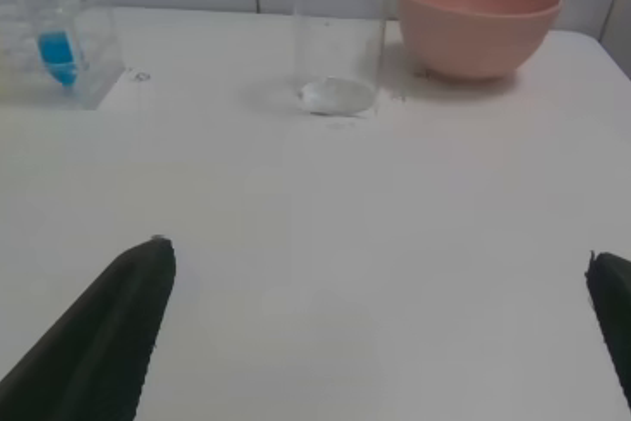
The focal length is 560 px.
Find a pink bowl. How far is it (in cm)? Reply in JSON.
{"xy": [478, 16], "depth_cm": 44.2}
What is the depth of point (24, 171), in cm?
38.8
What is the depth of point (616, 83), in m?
0.541
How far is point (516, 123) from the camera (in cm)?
46.8
